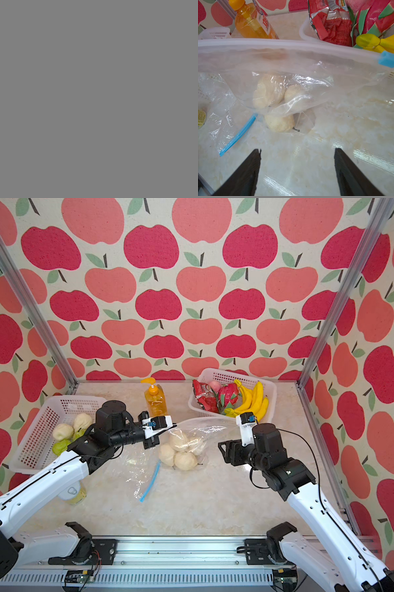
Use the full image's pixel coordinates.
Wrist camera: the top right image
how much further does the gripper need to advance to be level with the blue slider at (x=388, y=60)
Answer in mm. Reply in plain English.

It's 36 millimetres.

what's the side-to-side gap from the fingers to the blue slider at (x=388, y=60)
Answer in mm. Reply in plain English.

79 millimetres right to line up with the blue slider at (x=388, y=60).

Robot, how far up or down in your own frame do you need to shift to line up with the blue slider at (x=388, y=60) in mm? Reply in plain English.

You need 66 millimetres up.

